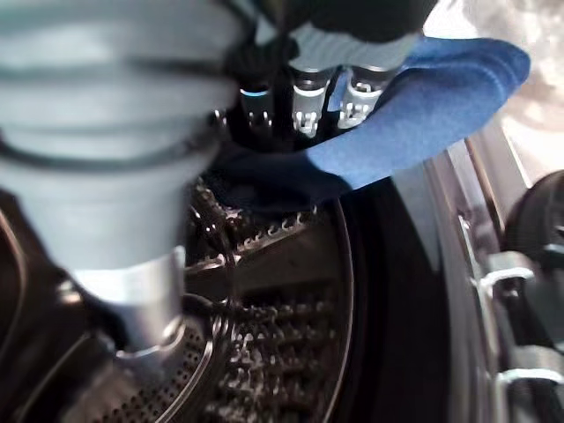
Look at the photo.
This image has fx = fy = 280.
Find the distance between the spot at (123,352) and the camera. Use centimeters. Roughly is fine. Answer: 10 cm
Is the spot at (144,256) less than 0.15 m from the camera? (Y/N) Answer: Y
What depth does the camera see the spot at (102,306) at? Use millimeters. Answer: 83 mm
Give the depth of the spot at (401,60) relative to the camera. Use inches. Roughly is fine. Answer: 3 in
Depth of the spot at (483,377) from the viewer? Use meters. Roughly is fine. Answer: 0.14 m
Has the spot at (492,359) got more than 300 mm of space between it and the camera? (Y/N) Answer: N
